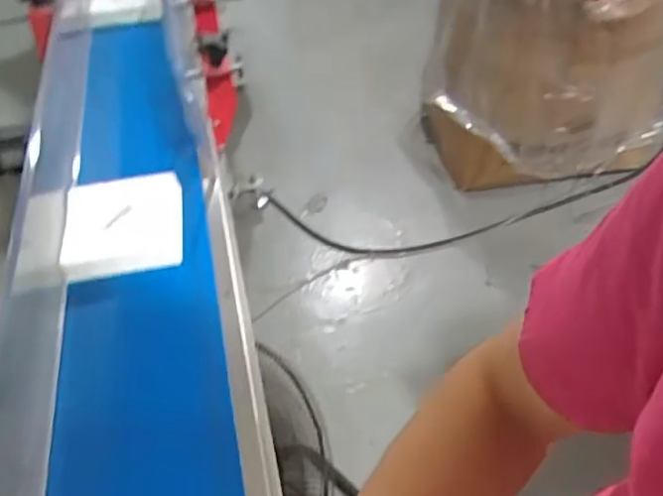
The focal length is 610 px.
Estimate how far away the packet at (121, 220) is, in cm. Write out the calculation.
Edge pixels: (64, 228), (183, 228)
Real size ≈ 12.9 cm
Size in the image = 183 - 64 = 119 px
Depth = focal length * real size / size in the image = 610 * 12.9 / 119 = 66.1 cm
